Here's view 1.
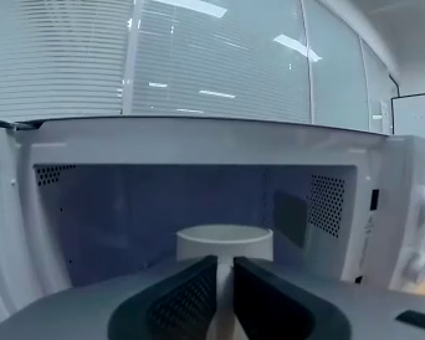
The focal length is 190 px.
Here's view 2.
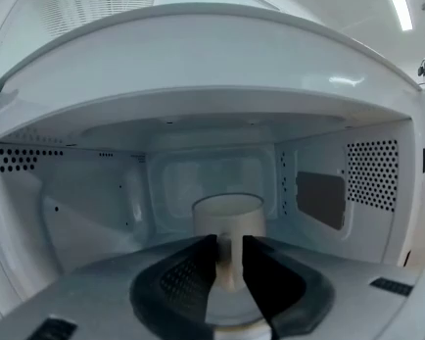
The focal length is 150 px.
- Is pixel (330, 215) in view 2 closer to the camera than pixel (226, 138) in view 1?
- no
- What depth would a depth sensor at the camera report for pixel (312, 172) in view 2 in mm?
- 198 millimetres
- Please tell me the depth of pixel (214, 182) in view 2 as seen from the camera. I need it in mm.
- 329 millimetres
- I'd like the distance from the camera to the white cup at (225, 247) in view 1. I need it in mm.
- 124 millimetres
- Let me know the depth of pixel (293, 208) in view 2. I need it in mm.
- 260 millimetres
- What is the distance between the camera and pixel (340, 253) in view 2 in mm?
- 138 millimetres
